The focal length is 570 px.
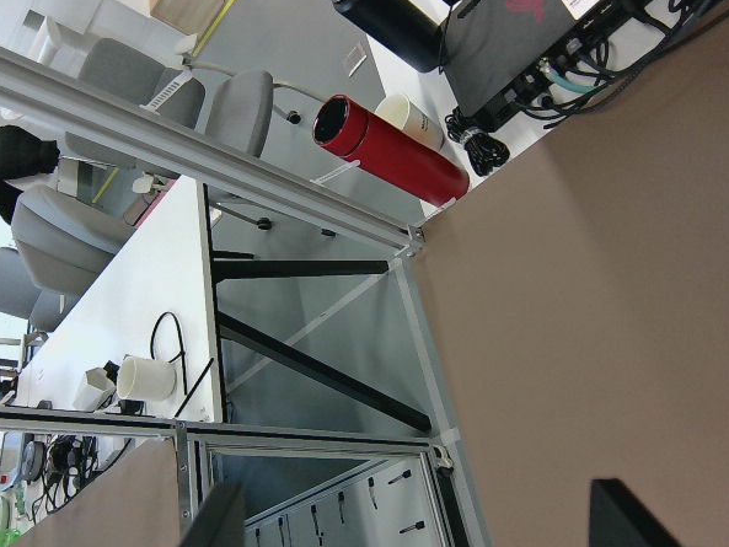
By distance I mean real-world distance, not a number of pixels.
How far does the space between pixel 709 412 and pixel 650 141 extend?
0.25 m

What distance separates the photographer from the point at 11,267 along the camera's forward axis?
242.2 centimetres

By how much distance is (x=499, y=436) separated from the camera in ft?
1.85

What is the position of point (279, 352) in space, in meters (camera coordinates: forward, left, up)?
(1.339, 0.199, -0.185)

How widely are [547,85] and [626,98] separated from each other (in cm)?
12.2

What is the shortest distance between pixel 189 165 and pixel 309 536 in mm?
1515

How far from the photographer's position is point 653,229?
0.51 metres

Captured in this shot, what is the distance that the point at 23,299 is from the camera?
8.231 feet

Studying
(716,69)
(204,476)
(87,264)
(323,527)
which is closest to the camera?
(716,69)

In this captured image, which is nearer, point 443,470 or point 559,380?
point 559,380

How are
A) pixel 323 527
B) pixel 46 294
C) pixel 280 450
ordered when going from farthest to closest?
pixel 46 294
pixel 323 527
pixel 280 450

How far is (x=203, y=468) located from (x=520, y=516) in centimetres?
67.7

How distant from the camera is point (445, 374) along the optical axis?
63.6cm

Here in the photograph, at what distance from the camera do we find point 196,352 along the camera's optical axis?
1.20 meters

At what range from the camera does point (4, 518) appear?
1781 mm

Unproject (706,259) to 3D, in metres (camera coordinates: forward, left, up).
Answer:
(0.470, -0.283, 0.011)

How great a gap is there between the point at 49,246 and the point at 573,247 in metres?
2.10

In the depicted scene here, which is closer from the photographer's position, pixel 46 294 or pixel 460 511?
pixel 460 511

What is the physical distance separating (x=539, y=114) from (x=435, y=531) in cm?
110.7

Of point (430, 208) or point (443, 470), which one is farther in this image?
point (443, 470)

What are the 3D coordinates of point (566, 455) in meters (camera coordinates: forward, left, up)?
(0.510, -0.181, -0.164)

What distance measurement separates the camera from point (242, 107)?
1.78 m

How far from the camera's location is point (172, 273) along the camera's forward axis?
4.661 ft
